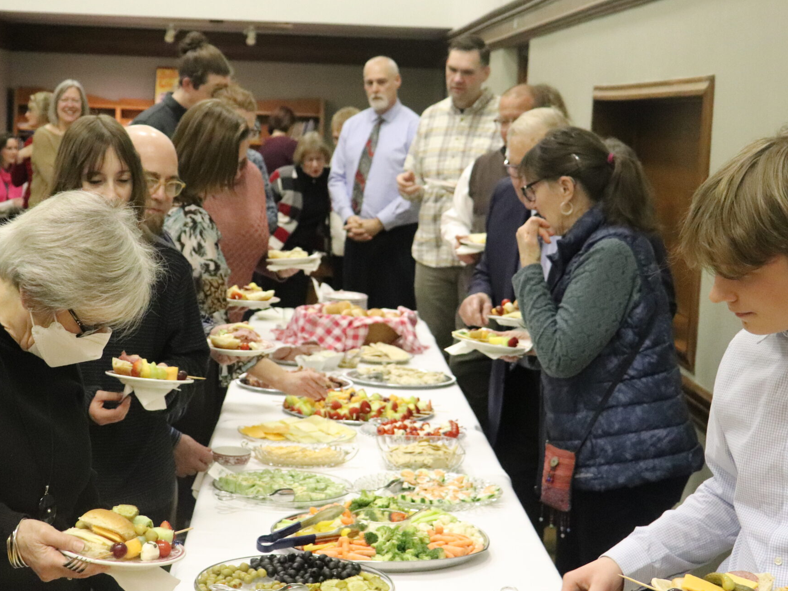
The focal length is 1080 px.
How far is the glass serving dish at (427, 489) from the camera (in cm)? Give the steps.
Opposite edges: (356, 480), (500, 497)
Actual size ≈ 33.3 cm
Apparent size = √((500 - 356)² + (497 - 480)²) = 145 px
Distance from the camera = focal length · actual size / apparent size = 1080 · 33.3 / 145 = 248.0 cm
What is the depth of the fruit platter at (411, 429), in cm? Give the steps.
Opposite edges: (362, 427), (461, 429)
Actual size ≈ 27.1 cm
Apparent size = √((461 - 362)² + (429 - 427)²) = 99 px
Distance from the camera = focal length · actual size / apparent size = 1080 · 27.1 / 99 = 295.6 cm
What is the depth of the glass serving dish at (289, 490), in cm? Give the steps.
Opposite edges: (220, 475), (341, 495)
Actual size ≈ 27.7 cm
Apparent size = √((341 - 220)² + (495 - 475)²) = 123 px
Distance from the camera = focal length · actual size / apparent size = 1080 · 27.7 / 123 = 243.2 cm
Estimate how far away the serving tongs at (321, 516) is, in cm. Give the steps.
Opposite edges: (258, 549), (347, 509)
Actual size ≈ 18.9 cm
Apparent size = √((347 - 258)² + (549 - 509)²) = 98 px
Distance from the camera = focal length · actual size / apparent size = 1080 · 18.9 / 98 = 208.3 cm
